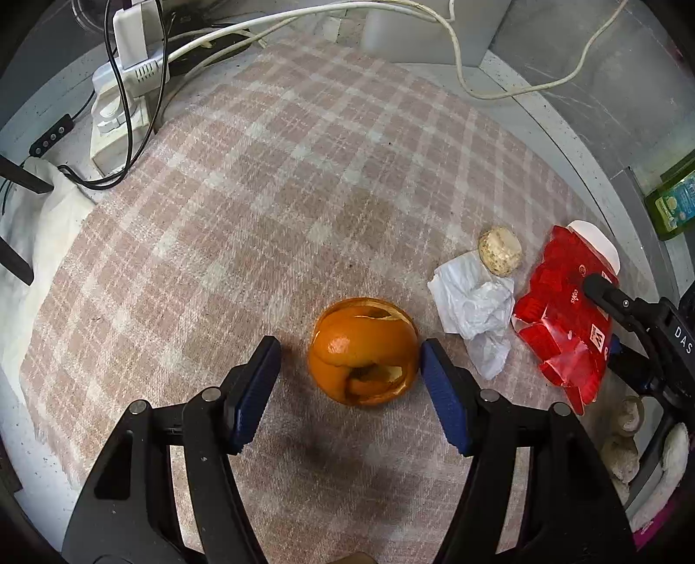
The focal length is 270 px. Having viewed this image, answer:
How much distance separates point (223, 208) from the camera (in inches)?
5.50

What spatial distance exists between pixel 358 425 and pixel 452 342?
7.2cm

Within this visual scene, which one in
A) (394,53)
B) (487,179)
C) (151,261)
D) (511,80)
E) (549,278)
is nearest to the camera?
(151,261)

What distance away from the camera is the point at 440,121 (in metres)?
0.213

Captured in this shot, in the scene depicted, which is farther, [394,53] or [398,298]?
[394,53]

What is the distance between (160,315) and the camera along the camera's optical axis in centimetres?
11.4

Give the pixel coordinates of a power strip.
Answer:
(108,150)

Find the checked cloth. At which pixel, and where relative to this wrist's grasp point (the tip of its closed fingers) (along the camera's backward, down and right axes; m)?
[304, 182], offset (-0.027, -0.092, -0.027)

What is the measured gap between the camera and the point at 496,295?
14.5cm

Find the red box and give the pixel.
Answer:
(560,321)

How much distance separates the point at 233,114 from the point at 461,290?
198 millimetres

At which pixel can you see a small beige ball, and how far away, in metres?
(500, 250), 0.155 metres

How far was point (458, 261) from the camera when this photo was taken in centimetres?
15.0

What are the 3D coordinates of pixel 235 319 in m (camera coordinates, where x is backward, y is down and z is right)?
(-0.123, 0.022, -0.056)

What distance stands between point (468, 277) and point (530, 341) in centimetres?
6.7

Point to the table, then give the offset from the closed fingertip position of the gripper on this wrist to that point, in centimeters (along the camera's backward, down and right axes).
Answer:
(536, 135), offset (-16.6, -25.2, 29.2)

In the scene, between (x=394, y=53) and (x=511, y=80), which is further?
(x=511, y=80)

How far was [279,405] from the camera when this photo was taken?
115 millimetres

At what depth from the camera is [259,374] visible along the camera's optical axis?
81 millimetres

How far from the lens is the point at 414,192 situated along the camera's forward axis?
175 millimetres

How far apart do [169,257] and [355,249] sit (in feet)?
0.347

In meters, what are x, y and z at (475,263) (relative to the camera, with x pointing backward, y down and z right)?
(-0.159, -0.007, 0.082)

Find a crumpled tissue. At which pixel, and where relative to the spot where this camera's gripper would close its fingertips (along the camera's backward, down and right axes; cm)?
(474, 308), offset (-0.6, -1.6, 7.0)
